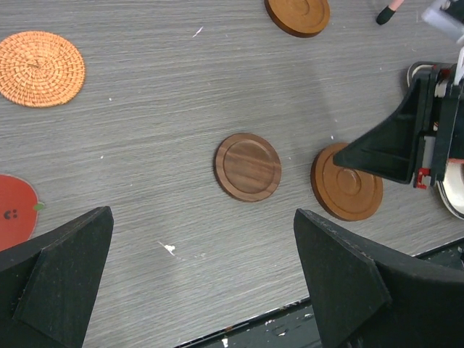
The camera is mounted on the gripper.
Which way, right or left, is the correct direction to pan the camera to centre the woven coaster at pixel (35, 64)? Left
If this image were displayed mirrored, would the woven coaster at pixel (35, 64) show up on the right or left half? Right
